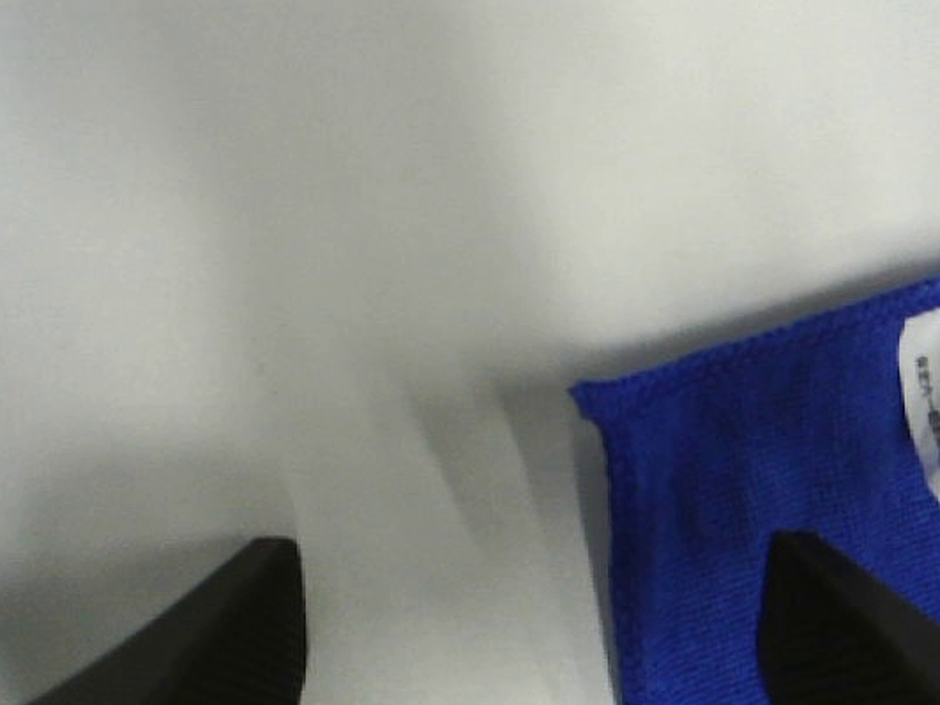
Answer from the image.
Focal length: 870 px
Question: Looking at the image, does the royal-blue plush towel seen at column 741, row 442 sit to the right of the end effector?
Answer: yes

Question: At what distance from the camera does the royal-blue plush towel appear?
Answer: 6 inches

